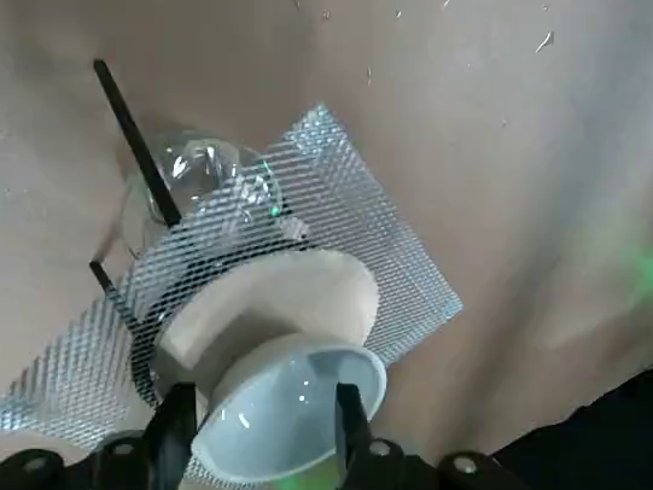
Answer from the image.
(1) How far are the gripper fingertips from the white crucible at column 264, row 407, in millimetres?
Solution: Around 11 millimetres to the white crucible at column 264, row 407.
